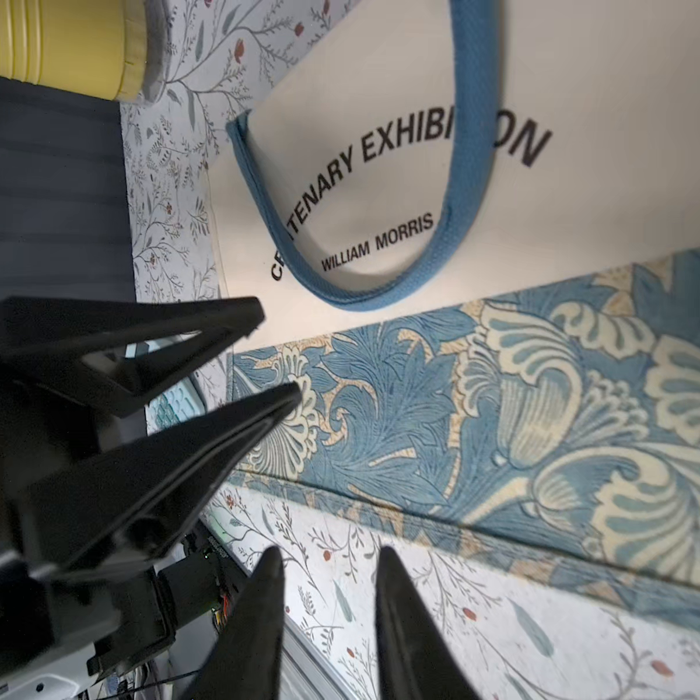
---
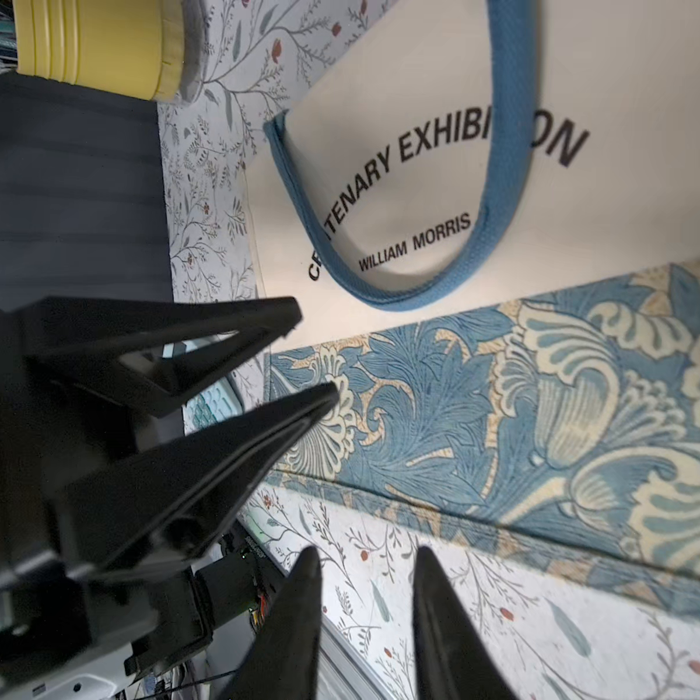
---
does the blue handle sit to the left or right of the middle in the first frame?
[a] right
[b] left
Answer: [a]
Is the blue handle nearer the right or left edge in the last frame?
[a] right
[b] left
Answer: [a]
